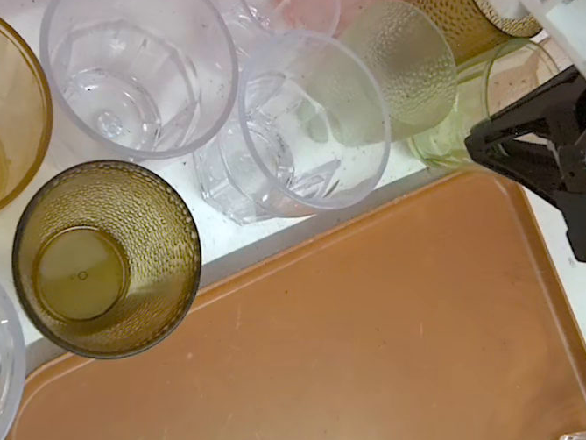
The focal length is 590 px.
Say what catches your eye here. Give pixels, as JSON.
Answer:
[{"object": "olive-brown glass", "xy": [106, 258]}]

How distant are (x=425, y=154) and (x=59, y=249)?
0.237 meters

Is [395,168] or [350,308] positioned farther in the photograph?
[395,168]

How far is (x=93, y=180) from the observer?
246mm

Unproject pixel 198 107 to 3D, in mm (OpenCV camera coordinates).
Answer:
(-47, -53, 289)

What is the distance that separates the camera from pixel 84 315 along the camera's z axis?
0.293m

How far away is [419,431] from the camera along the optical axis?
37.7 cm

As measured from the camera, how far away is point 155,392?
30.3 centimetres

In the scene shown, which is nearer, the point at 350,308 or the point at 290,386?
the point at 290,386

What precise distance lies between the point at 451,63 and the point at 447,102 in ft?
0.077

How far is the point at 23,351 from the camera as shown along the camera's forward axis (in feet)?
0.662

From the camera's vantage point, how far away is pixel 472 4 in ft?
1.104

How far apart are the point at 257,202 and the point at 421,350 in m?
0.144

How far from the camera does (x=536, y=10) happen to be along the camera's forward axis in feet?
0.788

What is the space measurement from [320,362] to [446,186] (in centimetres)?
15.7

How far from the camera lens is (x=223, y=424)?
0.318m

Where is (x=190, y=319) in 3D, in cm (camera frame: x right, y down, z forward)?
(-5.6, 4.9, 31.9)
